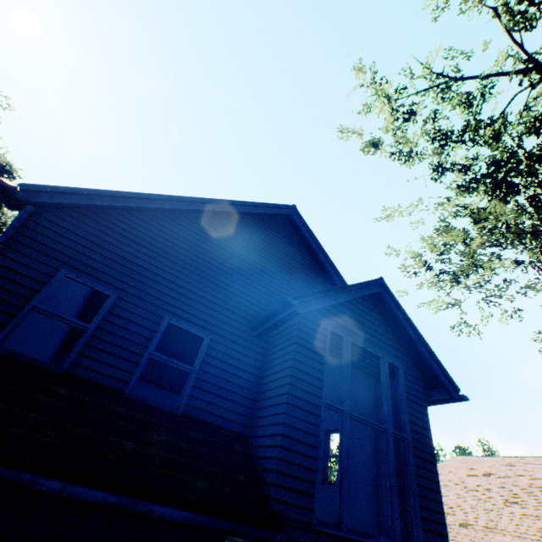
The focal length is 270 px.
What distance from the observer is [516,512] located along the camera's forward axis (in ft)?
34.0

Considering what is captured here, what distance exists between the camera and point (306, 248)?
362 inches

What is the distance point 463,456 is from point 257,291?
55.0 ft

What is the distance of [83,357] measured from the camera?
14.8 feet

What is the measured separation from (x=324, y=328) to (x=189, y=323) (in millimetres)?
3012

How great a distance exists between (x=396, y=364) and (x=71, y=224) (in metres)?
8.11

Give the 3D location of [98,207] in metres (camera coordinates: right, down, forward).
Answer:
(-3.74, -1.37, 5.88)

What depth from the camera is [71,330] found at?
40.5 ft

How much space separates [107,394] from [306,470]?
3.47m

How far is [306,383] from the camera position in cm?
523

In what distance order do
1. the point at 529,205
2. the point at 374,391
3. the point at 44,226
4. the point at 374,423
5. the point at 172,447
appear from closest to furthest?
the point at 172,447 → the point at 44,226 → the point at 374,423 → the point at 374,391 → the point at 529,205

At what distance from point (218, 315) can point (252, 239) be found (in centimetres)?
275

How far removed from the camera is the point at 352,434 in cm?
866

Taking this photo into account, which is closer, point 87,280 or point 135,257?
point 87,280

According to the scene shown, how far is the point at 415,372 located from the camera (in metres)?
7.22

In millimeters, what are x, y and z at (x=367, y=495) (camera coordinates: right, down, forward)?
(2599, 6080, 7328)

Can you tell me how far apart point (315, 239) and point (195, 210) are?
396 centimetres

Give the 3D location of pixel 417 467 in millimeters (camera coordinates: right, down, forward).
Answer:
(3066, 4115, 5688)

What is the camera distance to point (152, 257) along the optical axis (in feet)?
19.9

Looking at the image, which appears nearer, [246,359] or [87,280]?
[87,280]

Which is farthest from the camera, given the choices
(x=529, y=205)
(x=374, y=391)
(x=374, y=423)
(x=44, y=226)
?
(x=529, y=205)

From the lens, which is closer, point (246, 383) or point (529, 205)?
point (246, 383)

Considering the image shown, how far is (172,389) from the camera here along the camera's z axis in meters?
14.0
